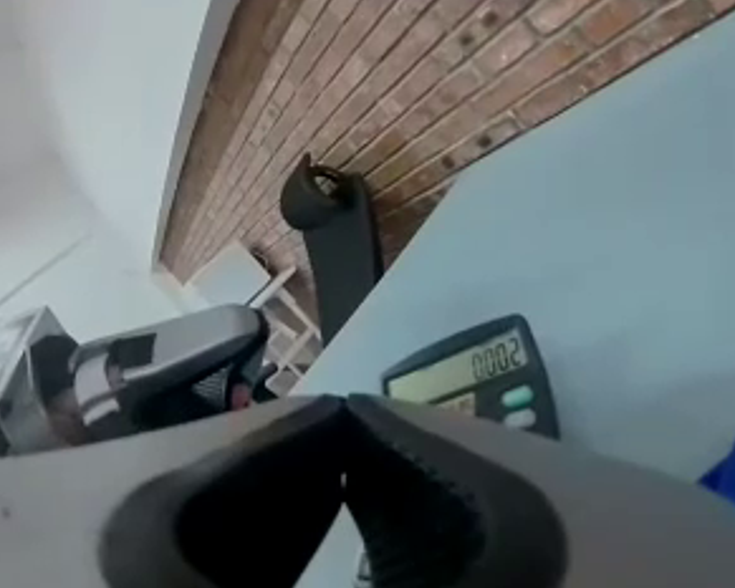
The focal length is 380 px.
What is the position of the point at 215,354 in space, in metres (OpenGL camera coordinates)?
(-0.080, -0.034, -0.199)

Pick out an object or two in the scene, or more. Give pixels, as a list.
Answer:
- calculator [476, 377]

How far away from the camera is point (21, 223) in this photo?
2793 mm

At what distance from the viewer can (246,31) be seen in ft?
2.782

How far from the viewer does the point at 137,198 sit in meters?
2.038

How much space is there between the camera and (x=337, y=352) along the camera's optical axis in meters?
0.535

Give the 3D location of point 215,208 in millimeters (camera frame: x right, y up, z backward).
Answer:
(-747, 404, -1756)

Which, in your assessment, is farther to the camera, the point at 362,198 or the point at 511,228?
the point at 362,198

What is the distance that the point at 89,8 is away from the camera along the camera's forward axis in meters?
0.931

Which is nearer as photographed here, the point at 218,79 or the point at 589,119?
the point at 589,119

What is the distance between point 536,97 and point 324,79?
20.31 inches

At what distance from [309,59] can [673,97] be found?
0.784 meters

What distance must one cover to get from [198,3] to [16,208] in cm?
360.3

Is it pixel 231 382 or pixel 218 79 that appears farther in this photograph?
pixel 218 79

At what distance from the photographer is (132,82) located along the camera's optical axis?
111.1cm

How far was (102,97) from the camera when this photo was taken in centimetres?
136.4

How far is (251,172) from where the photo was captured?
1346 millimetres

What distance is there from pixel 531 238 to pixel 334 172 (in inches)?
28.07
